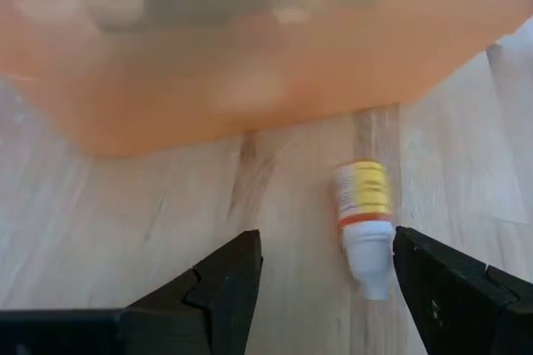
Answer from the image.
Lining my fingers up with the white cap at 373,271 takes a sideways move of 16 mm right.
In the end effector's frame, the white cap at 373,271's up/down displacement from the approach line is 9 mm down.
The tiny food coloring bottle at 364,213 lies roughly 16 mm from the fingertips.
